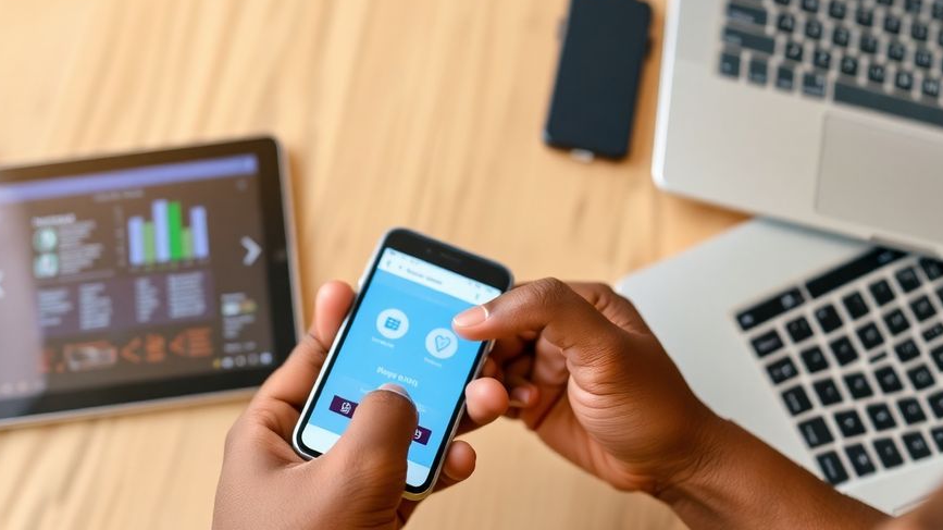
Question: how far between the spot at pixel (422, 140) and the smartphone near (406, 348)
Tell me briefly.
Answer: Somewhere around 177 millimetres.

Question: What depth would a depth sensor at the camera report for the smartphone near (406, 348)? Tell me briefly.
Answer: 666 millimetres from the camera.

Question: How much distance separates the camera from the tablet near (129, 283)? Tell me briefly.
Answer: It's 735 millimetres away.

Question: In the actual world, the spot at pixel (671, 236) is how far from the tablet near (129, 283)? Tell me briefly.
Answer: My estimate is 349 millimetres.

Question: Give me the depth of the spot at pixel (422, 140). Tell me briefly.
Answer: Close to 788 millimetres.

